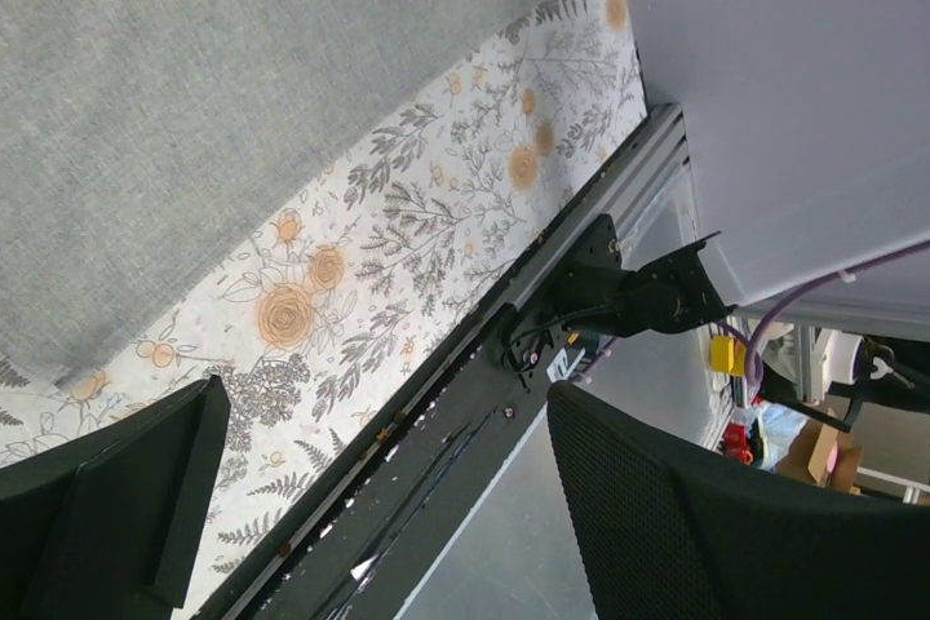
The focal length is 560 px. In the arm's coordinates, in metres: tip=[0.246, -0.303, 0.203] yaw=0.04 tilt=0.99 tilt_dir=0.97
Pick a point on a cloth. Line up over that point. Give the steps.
Cloth: at (82, 138)
Spot straight below the gripper: (143, 314)
Offset right in the image ≈ -0.024 m
Offset up in the image ≈ 0.085 m
Image right, in the arm's axes = (cos(yaw), sin(yaw)) = (cos(0.04), sin(0.04)) = (0.999, 0.040)
Image up, in the arm's axes = (-sin(yaw), cos(yaw)) = (-0.040, 0.999)
Move = offset right * image right + offset up * image up = -0.024 * (0.999, 0.040) + 0.085 * (-0.040, 0.999) = (-0.027, 0.084) m
Goal = tip + move = (0.246, -0.303) + (-0.027, 0.084) = (0.219, -0.219) m
Length of the move = sqrt((-0.027)^2 + 0.084^2) = 0.088 m
Already lined up (within 0.02 m)? 0.088 >= 0.02, so no
